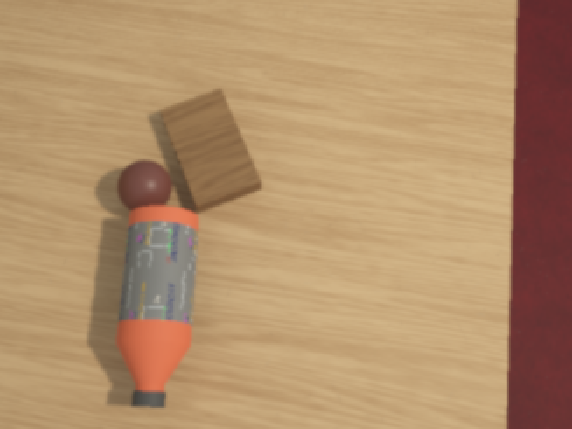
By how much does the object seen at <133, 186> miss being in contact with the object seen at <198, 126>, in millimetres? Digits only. 15
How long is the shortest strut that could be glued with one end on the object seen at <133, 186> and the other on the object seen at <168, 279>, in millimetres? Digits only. 6
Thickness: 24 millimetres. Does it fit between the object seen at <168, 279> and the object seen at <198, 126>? No
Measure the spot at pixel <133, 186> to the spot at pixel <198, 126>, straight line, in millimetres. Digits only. 105
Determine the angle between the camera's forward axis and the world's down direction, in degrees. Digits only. 18
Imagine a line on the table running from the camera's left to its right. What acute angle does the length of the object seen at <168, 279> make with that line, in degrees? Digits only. 90
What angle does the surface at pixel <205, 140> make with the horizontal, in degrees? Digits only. 0
